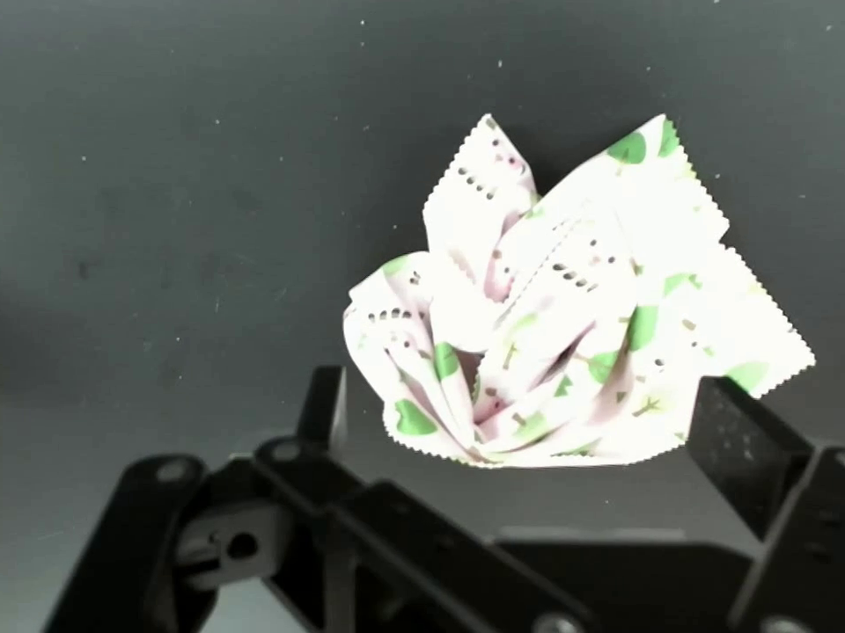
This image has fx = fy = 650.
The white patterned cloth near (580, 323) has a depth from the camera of 21.7 centimetres.
